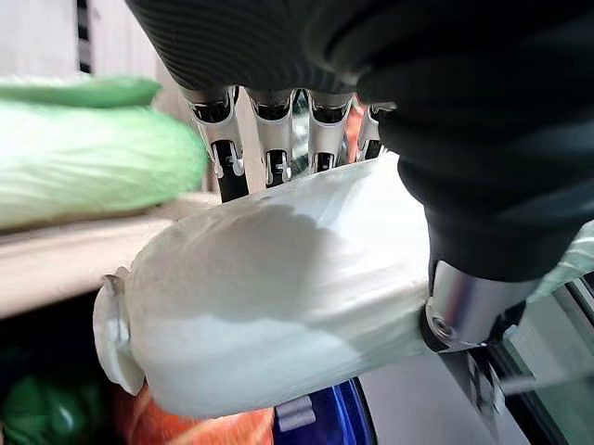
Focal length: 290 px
<question>I want to know how far the spot at pixel (400, 204) is from the camera. A rough figure will do. Reply in plain English.</question>
<answer>The depth at the spot at pixel (400, 204) is 112 mm.</answer>
<question>How far does the spot at pixel (14, 163) lie from the point of view of this shot? A rough figure will do. Reply in plain English.</question>
<answer>The camera sees the spot at pixel (14, 163) at a depth of 148 mm.</answer>
<question>Out of the spot at pixel (316, 142) and the spot at pixel (356, 402), which is closer in? Reply in plain English.</question>
<answer>Looking at the spot at pixel (316, 142) and the spot at pixel (356, 402), the camera sits closer to the spot at pixel (316, 142).</answer>
<question>From where the camera is, is the spot at pixel (197, 236) the more distant one compared to the spot at pixel (85, 138)?</question>
<answer>no</answer>
